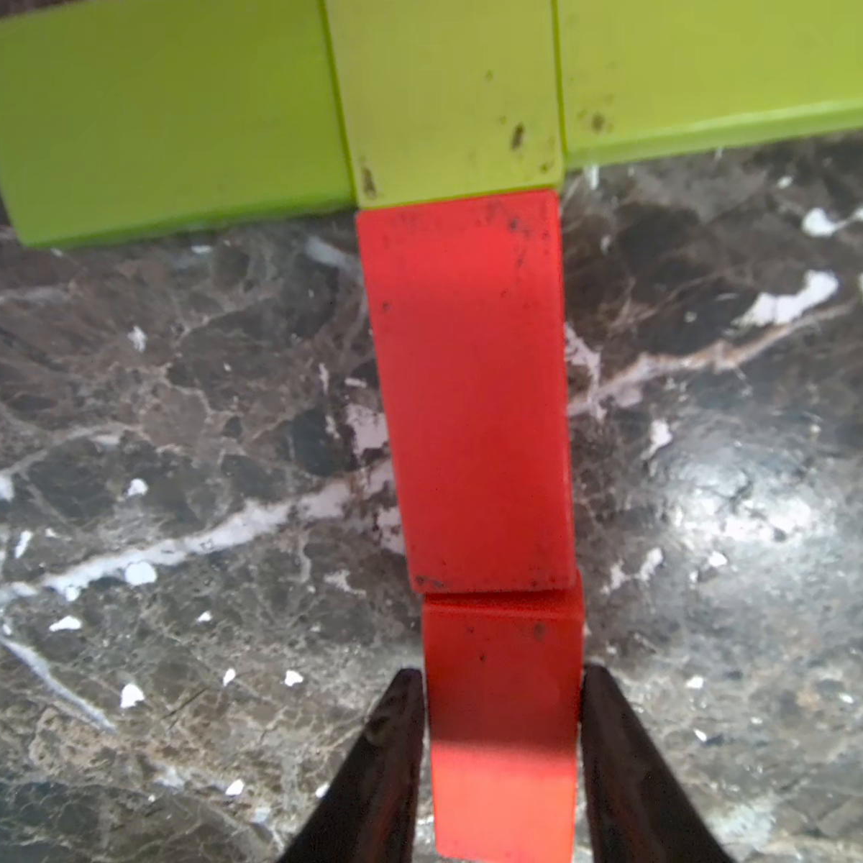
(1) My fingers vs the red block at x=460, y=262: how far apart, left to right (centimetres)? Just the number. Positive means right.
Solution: -0.6
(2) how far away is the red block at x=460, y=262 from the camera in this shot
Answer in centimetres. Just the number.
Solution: 7.1
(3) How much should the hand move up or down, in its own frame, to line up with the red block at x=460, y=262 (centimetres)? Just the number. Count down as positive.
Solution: -7.5
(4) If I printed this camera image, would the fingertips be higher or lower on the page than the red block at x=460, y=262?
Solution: lower
